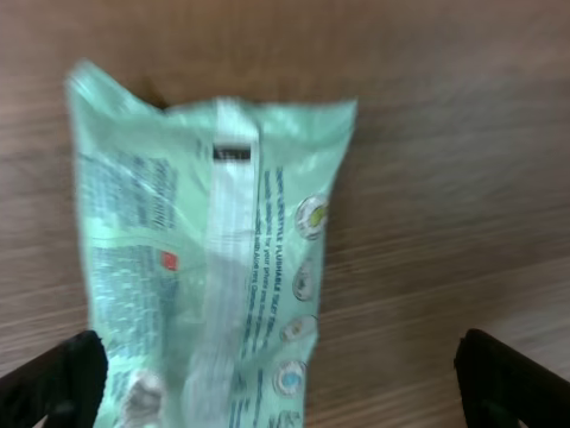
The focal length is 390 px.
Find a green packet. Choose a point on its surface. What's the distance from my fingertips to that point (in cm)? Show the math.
Where the fingertips would meet: at (279, 352), depth ≈ 9.5 cm
Green packet: at (207, 174), depth ≈ 11.2 cm
Ahead = object depth - fingertip depth = 11.2 - 9.5 = 1.7 cm
Right of the fingertips ≈ -2.1 cm
Down from the fingertips ≈ -4.6 cm
Distance = √(ahead² + right² + down²) = √(1.7² + (-2.1)² + (-4.6)²) = 5.3 cm
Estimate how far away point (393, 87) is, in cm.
14.2
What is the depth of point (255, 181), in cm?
11.3
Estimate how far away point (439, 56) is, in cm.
14.4
